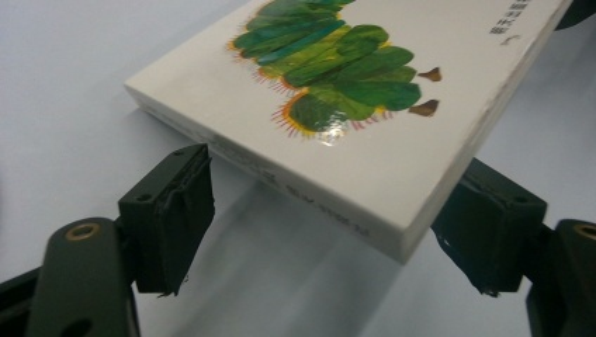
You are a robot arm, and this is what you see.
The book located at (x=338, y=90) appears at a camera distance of 0.095 m.
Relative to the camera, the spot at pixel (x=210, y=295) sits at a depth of 0.114 m.
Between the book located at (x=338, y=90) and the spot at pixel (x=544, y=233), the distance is 0.064 m.
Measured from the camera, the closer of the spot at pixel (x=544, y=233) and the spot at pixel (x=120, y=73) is the spot at pixel (x=544, y=233).
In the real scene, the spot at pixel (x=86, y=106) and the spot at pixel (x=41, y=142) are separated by 0.023 m, point to point.
